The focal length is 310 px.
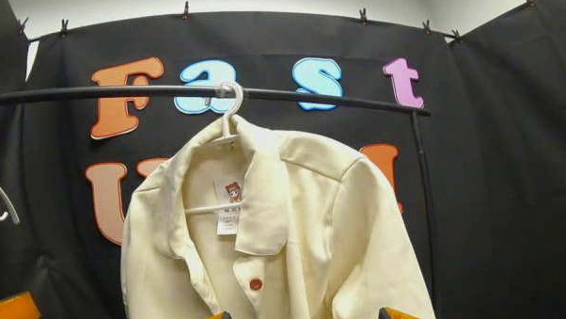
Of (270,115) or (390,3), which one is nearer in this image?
(270,115)

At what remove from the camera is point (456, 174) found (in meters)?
1.22

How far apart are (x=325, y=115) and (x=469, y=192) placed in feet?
2.61

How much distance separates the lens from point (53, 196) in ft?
2.71

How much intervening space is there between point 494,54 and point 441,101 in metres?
0.45

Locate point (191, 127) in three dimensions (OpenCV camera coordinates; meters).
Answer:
(-0.335, -0.135, 1.059)

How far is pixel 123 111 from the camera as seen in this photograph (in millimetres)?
1004

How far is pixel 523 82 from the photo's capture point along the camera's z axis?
1.05 meters

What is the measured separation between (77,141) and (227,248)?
916 millimetres

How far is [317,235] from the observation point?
351 mm

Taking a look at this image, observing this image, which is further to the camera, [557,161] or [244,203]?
[557,161]

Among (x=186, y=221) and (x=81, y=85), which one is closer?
(x=186, y=221)

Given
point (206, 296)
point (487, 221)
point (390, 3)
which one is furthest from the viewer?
point (390, 3)

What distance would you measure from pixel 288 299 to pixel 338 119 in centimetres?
96.8

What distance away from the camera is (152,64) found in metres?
1.09

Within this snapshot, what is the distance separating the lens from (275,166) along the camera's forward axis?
377 mm

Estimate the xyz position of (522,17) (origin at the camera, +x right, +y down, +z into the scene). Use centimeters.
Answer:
(117.6, -84.4, 98.6)

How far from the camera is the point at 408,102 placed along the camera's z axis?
4.193 feet

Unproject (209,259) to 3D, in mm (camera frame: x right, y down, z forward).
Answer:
(-110, 165, 411)

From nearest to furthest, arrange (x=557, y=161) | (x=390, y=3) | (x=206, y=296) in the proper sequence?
(x=206, y=296) < (x=557, y=161) < (x=390, y=3)

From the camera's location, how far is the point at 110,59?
106.5cm

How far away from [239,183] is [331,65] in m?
0.97

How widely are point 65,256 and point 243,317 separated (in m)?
0.84
